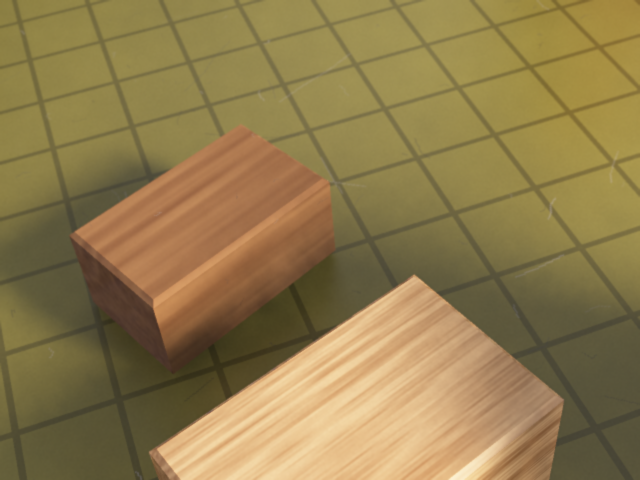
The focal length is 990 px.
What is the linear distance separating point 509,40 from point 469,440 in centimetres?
20.0

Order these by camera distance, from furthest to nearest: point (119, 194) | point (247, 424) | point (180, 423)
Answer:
point (119, 194) > point (180, 423) > point (247, 424)

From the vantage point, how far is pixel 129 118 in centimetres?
33.0

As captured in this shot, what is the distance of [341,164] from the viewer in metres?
0.31

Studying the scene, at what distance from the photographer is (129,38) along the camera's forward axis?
1.189 feet

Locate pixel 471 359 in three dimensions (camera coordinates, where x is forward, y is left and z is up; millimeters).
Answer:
(193, -30, -23)

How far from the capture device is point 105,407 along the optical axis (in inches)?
9.87

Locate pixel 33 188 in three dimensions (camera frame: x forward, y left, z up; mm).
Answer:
(310, 90, 16)

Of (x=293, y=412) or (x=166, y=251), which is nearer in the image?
(x=293, y=412)

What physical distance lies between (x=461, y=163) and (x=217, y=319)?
0.313 feet

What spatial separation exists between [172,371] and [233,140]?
0.07 meters

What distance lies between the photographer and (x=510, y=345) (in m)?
0.26

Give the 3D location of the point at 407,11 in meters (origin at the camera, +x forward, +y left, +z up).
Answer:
(0.362, -0.032, 0.084)

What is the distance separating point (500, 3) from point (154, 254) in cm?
18.1

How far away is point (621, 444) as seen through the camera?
233 millimetres

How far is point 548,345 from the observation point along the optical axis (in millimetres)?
254

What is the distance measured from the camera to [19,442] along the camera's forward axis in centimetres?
24.5

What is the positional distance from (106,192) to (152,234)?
2.42 inches

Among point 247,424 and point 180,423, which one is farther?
point 180,423

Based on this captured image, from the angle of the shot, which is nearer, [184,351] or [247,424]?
[247,424]

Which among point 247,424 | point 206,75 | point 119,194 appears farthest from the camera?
point 206,75

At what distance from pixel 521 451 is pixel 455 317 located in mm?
30

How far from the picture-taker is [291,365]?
195 mm
